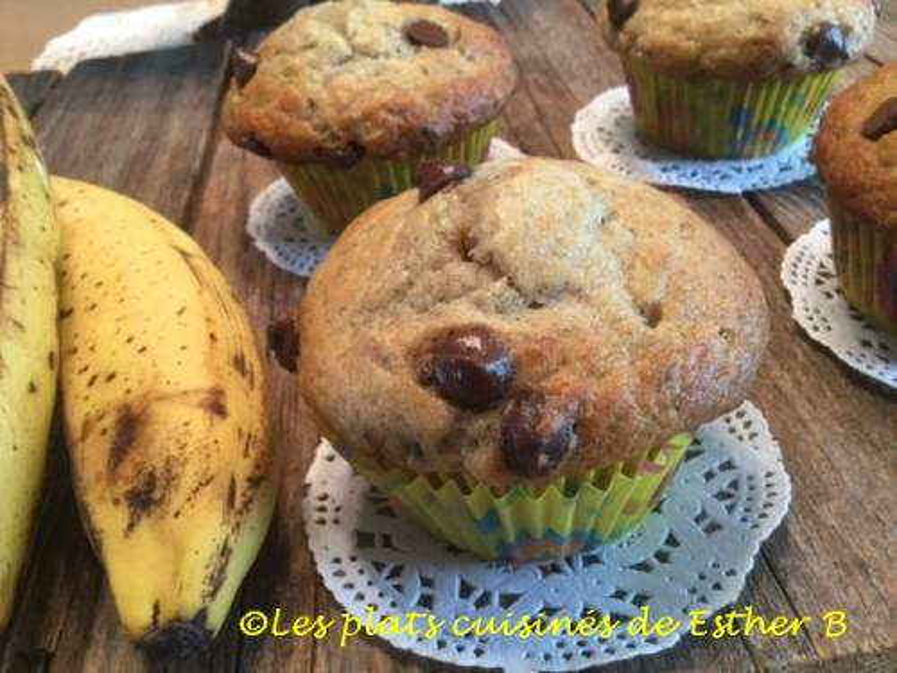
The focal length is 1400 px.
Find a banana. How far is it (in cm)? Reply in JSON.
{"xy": [160, 419], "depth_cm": 24.9}
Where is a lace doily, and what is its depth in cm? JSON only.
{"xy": [300, 225], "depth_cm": 39.0}
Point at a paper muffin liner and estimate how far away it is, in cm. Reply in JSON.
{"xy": [528, 505], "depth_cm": 25.0}
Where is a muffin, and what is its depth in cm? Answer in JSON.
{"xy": [526, 349], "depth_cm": 24.3}
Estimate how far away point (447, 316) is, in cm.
25.2
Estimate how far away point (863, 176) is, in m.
0.300
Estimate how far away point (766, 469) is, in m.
0.276
